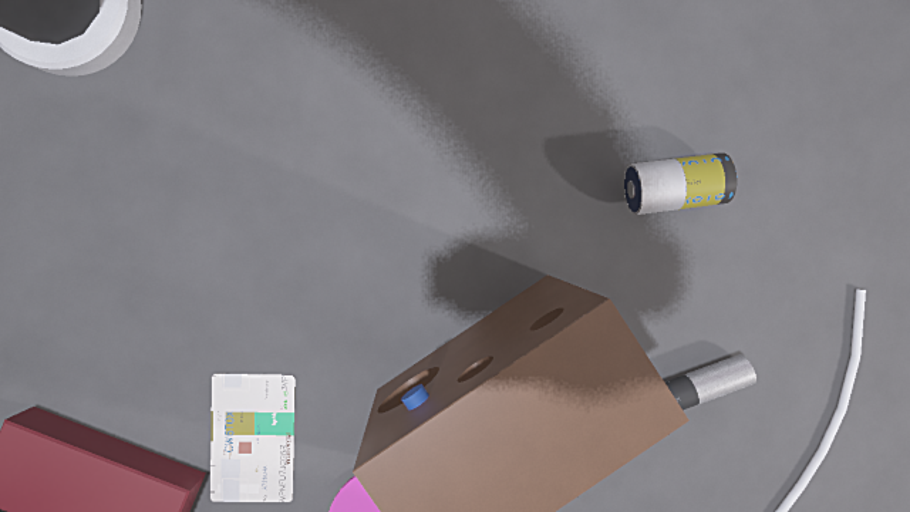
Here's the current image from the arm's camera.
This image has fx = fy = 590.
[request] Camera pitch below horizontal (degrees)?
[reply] 86
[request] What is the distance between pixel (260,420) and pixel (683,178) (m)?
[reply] 0.314
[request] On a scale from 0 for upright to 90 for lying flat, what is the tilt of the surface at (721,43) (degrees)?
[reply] 90
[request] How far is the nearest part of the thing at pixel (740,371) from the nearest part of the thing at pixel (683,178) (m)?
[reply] 0.102
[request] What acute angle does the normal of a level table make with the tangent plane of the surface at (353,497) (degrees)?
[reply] 90
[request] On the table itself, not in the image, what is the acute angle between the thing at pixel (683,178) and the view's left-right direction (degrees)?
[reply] 7
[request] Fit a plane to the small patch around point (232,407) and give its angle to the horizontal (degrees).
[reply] 0
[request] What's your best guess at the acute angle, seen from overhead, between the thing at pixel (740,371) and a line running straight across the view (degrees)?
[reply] 19
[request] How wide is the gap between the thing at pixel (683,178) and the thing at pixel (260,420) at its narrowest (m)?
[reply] 0.248
